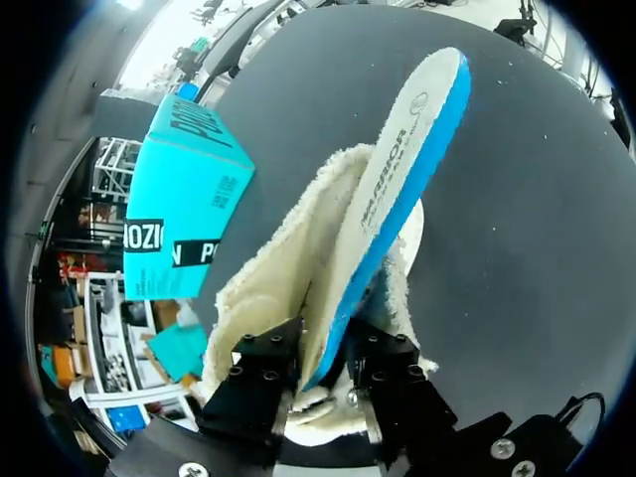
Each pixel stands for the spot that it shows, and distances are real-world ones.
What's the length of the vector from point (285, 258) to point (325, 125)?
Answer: 15.7 centimeters.
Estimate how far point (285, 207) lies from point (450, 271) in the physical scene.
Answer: 17.1 centimeters.
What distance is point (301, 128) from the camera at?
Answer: 21.9 centimeters.
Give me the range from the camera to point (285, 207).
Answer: 22.1 centimeters.
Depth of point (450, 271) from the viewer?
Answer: 12.7 centimeters.
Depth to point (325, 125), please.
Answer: 19.9 centimeters.
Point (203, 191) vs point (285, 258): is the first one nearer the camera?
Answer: No.
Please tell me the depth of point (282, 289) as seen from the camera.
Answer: 12.7 centimeters.
